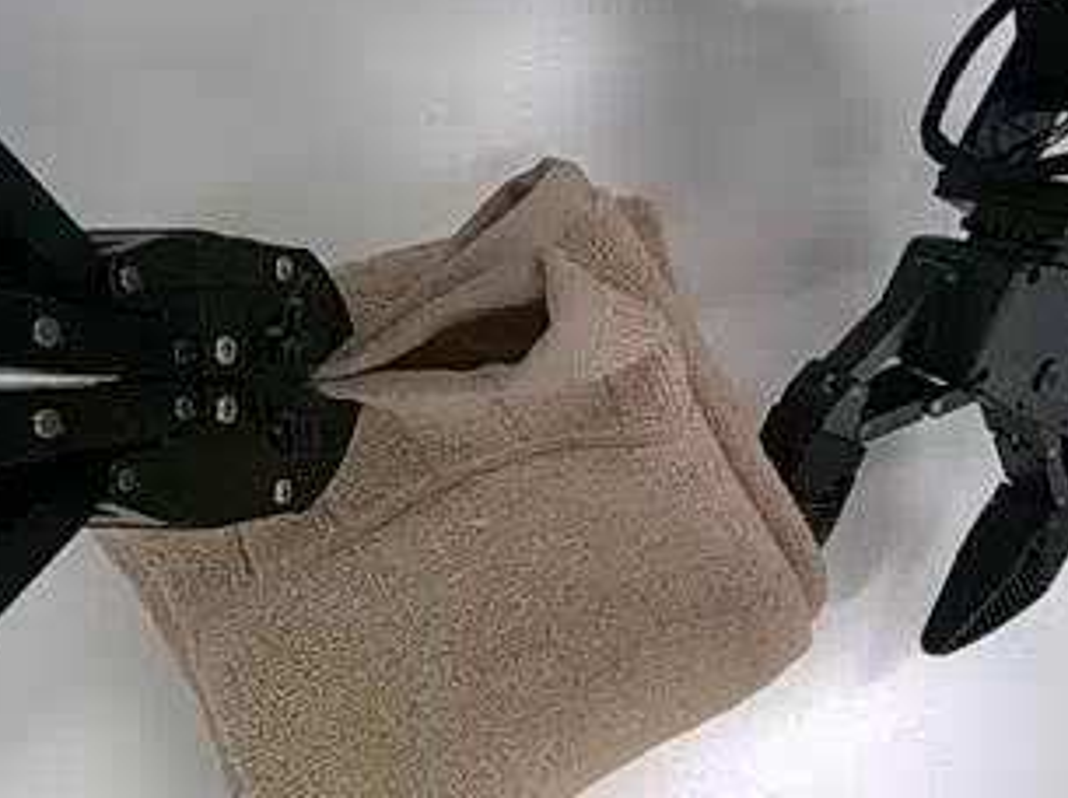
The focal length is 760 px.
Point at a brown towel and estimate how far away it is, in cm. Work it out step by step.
Pixel: (537, 593)
Edges: (188, 670), (729, 391)
Size in the image = sqrt((729 - 188)^2 + (670 - 391)^2) = 609 px
Physical size ≈ 18.3 cm
Distance = focal length * physical size / size in the image = 760 * 18.3 / 609 = 22.8 cm
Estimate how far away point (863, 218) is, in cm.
34.6
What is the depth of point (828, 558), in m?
0.335
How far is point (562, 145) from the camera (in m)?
0.288
